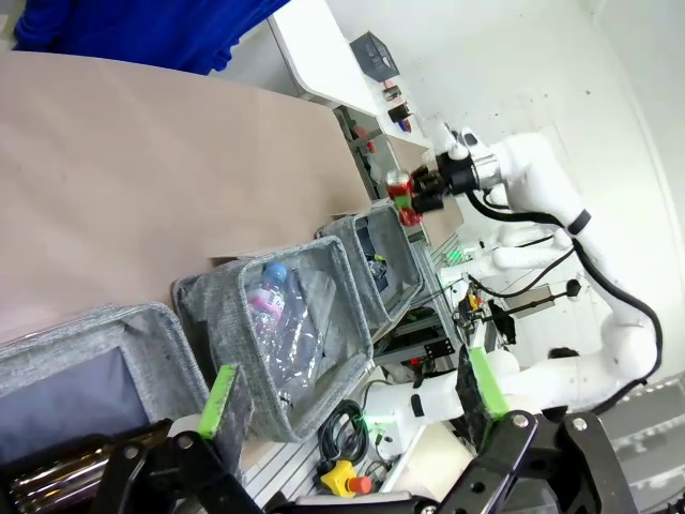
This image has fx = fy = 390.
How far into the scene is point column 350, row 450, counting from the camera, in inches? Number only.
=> 32.4
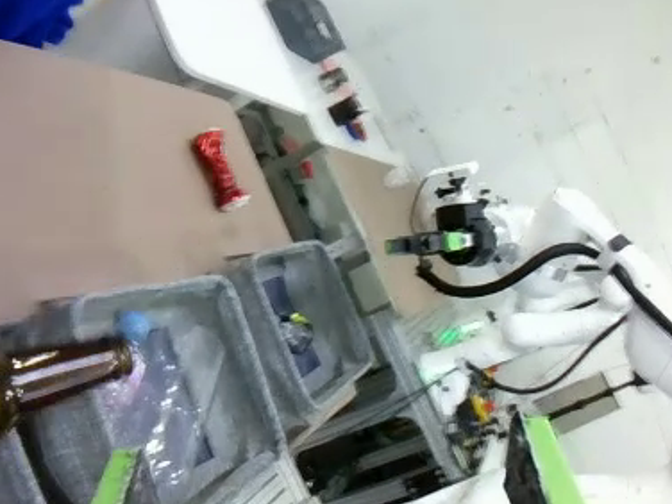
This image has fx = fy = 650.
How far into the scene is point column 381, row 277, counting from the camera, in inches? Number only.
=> 75.6
